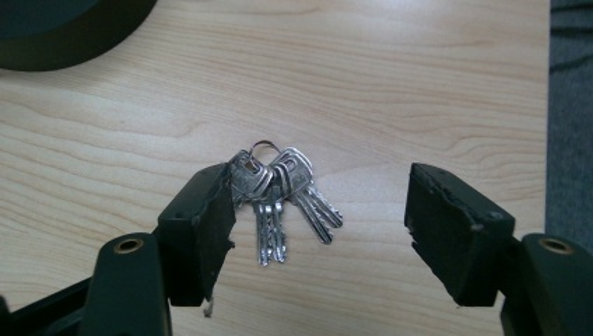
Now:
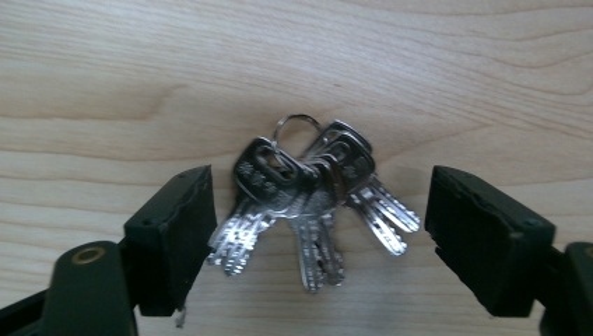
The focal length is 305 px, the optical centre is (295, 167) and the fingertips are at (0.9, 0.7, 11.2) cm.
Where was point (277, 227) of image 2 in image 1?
[244, 212]
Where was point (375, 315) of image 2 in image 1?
[310, 296]
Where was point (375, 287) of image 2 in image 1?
[310, 270]
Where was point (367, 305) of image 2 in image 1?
[303, 286]
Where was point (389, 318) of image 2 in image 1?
[321, 300]
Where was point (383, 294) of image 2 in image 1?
[316, 277]
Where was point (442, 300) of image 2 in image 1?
[363, 289]
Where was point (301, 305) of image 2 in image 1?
[253, 278]
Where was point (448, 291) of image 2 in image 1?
[367, 282]
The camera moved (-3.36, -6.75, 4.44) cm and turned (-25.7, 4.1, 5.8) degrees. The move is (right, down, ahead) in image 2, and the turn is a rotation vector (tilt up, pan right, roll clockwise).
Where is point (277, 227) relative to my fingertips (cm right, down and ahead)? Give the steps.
Same point in image 1: (244, 212)
Lens distortion: small
Without the rotation = (244, 212) rotated by (25.7, -4.1, -5.8) degrees = (217, 78)
Shift in y = 78 − 227 = -149 px
Pixels from centre = 78 − 167 = -89 px
Depth = (focal length × move down − pixels from centre × move ahead) ÷ shift = (305 × (-6.75) − (-89) × 4.44) ÷ (-149) = (-2058.75 − (-395.16)) ÷ (-149) = -1663.59 ÷ (-149) = 11.2 cm
Right of the camera = (x − centre x) × depth ÷ focal length = (277 − 295) × 11.2 ÷ 305 = -0.7 cm
Down from the camera = (y − centre y) × depth ÷ focal length = (227 − 167) × 11.2 ÷ 305 = 2.2 cm
From the fingertips = (right, down, depth) − fingertips = (-0.7, 2.2, 11.2) − (0.9, 0.7, 11.2) = (-1.6, 1.5, 0.0) cm
Would the fingertips close on that exact spot? maybe
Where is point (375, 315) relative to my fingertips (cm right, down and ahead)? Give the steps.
Same point in image 1: (310, 296)
Lens distortion: small
Without the rotation = (310, 296) rotated by (25.7, -4.1, -5.8) degrees = (293, 151)
Shift in y = 151 − 315 = -164 px
Pixels from centre = 151 − 167 = -16 px
Depth = (focal length × move down − pixels from centre × move ahead) ÷ shift = (305 × (-6.75) − (-16) × 4.44) ÷ (-164) = (-2058.75 − (-71.04)) ÷ (-164) = -1987.71 ÷ (-164) = 12.1 cm
Right of the camera = (x − centre x) × depth ÷ focal length = (375 − 295) × 12.1 ÷ 305 = 3.2 cm
Down from the camera = (y − centre y) × depth ÷ focal length = (315 − 167) × 12.1 ÷ 305 = 5.9 cm
From the fingertips = (right, down, depth) − fingertips = (3.2, 5.9, 12.1) − (0.9, 0.7, 11.2) = (2.3, 5.2, 0.9) cm
Would the fingertips close on that exact spot? no
